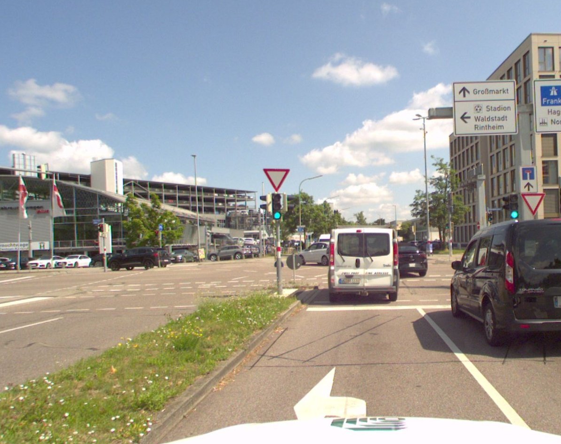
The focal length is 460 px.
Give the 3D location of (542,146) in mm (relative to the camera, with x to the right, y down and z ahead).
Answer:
(32426, -9293, 52016)

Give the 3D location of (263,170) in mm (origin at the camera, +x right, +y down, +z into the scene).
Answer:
(-394, -1541, 14447)

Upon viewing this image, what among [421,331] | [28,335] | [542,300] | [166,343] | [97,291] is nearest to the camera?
[542,300]

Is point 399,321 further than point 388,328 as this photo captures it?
Yes

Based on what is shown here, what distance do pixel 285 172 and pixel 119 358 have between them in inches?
368

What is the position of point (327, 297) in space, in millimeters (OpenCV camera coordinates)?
(1421, 2159, 13065)

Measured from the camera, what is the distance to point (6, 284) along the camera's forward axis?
2717 cm

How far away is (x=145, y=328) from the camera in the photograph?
30.2 feet

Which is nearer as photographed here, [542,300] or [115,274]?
[542,300]

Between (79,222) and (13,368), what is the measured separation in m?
63.5

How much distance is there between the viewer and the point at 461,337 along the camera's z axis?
668 centimetres

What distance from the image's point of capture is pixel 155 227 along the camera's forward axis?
150ft

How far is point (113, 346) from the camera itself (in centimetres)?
680

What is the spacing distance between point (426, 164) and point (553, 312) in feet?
138

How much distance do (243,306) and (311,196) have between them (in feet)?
156

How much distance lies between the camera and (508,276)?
560 centimetres

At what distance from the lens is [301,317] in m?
9.64

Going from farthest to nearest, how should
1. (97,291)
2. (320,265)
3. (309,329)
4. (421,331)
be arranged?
1. (320,265)
2. (97,291)
3. (309,329)
4. (421,331)

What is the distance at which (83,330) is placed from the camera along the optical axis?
9253mm

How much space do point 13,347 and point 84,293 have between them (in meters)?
10.9

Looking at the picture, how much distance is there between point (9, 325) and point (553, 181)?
2270 inches

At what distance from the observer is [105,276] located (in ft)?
92.0

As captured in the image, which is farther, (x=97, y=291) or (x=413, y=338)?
(x=97, y=291)
